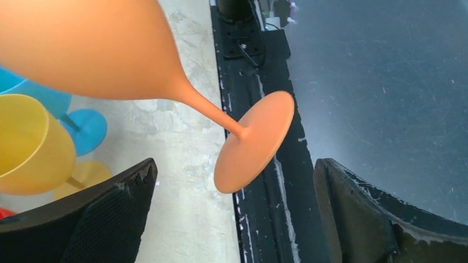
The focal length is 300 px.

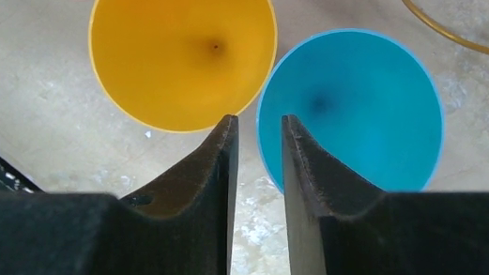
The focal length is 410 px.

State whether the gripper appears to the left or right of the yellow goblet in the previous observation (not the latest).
right

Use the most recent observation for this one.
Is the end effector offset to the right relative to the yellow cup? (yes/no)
Yes.

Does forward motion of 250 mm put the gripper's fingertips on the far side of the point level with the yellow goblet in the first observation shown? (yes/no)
Yes.

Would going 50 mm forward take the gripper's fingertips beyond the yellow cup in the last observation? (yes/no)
No.

